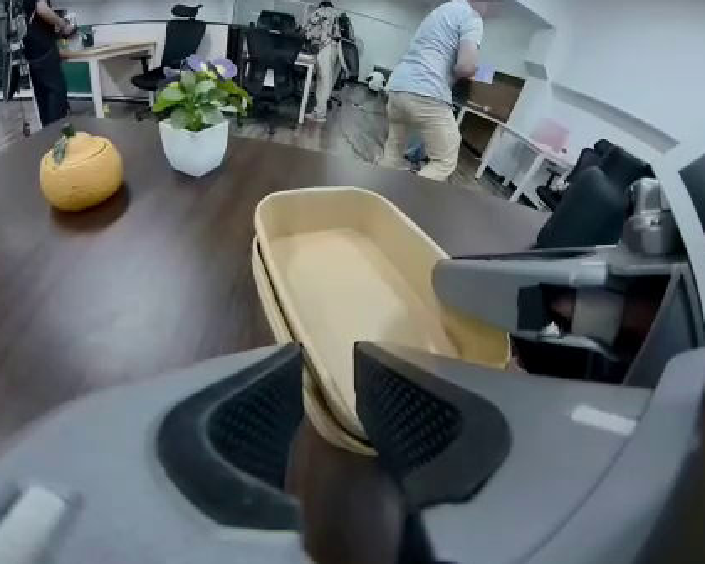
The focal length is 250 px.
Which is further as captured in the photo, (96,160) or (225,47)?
(225,47)

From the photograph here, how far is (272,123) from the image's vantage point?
225.3 centimetres

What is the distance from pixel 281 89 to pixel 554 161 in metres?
2.686

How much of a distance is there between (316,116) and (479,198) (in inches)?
118.78

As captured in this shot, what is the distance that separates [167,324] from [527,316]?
0.730 ft

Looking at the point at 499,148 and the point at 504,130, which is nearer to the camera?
the point at 504,130

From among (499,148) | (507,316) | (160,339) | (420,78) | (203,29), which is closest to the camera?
(507,316)

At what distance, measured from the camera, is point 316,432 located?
15.3 centimetres

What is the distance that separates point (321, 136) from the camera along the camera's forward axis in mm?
2360

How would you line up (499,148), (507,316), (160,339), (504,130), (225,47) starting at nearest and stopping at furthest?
(507,316), (160,339), (225,47), (504,130), (499,148)

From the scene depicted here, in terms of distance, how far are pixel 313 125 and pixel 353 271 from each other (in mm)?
3019

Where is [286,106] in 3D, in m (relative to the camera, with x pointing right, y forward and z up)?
(-0.869, 2.771, 2.332)

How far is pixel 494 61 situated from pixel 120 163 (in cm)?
463.6

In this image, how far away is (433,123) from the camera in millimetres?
1012

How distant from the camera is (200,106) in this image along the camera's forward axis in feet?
0.665

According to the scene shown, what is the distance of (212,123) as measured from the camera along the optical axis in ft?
0.764

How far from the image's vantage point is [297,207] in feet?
0.522

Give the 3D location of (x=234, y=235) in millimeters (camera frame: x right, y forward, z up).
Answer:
(-118, 232, 43)

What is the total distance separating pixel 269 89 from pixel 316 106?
3.252 ft

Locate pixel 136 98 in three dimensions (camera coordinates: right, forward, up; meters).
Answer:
(-2.396, 1.713, 1.922)

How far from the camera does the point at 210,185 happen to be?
26.9 centimetres

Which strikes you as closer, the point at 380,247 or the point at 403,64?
the point at 380,247

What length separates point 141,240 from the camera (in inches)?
7.50
